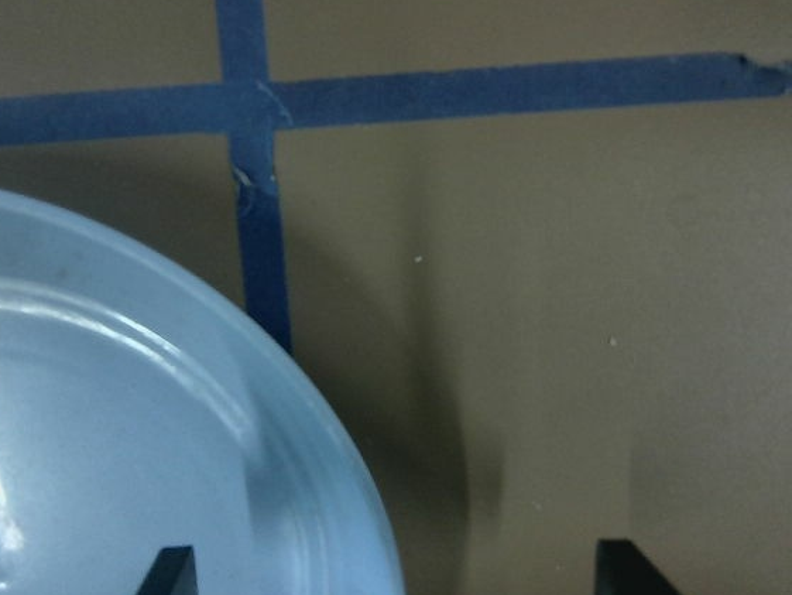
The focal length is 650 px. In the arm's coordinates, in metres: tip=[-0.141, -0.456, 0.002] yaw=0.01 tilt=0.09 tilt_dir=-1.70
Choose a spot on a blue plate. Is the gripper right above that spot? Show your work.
Blue plate: pixel (58, 448)
Where the gripper would land: (392, 561)
Gap right in the image ≈ -0.080 m
Gap up in the image ≈ 0.030 m
Image right, in the arm's axes = (cos(yaw), sin(yaw)) = (cos(0.01), sin(0.01)) = (1.000, 0.010)
Image up, in the arm's axes = (-sin(yaw), cos(yaw)) = (-0.010, 1.000)
Move = gap right * image right + gap up * image up = -0.080 * (1.000, 0.010) + 0.030 * (-0.010, 1.000) = (-0.080, 0.029) m
Goal = tip + move = (-0.141, -0.456) + (-0.080, 0.029) = (-0.221, -0.427) m
Distance to move = sqrt((-0.080)^2 + 0.029^2) = 0.085 m
Lined up (within 0.02 m)? 0.085 >= 0.02, so no
